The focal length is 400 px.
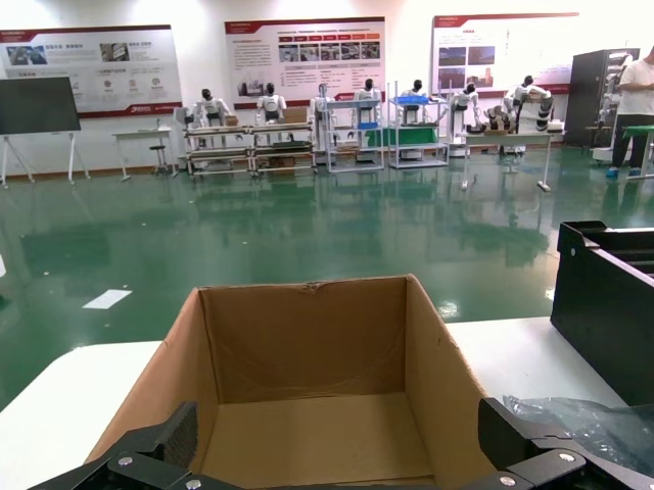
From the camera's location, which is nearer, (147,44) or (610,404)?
(610,404)

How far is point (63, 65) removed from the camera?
19.885 feet

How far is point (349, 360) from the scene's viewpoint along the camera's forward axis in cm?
47.7

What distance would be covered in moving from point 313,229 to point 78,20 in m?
5.29

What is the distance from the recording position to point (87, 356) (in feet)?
1.92

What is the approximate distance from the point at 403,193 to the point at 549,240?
1.93m

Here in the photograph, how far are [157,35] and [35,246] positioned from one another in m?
4.01

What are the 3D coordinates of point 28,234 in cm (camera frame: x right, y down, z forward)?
(-303.9, -9.0, 407.0)

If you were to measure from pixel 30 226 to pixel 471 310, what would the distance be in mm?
4580

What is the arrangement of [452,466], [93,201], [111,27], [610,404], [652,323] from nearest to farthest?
[452,466], [652,323], [610,404], [93,201], [111,27]

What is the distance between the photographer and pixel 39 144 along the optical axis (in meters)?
6.20

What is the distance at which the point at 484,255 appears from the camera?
3.01 metres

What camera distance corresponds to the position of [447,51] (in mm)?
6566

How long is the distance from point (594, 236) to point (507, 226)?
10.872ft

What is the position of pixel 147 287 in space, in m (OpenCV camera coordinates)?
(-1.243, 0.312, 2.813)

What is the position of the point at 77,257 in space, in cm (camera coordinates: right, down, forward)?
(-211.9, 12.6, 341.0)

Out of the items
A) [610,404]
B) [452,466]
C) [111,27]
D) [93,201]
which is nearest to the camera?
[452,466]

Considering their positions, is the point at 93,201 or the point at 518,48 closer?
the point at 93,201

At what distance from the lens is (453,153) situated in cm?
654.2

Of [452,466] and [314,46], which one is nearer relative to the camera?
[452,466]

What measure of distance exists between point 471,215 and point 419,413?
376.9 cm

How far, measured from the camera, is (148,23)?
241.35 inches

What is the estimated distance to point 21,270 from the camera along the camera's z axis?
3.23 m
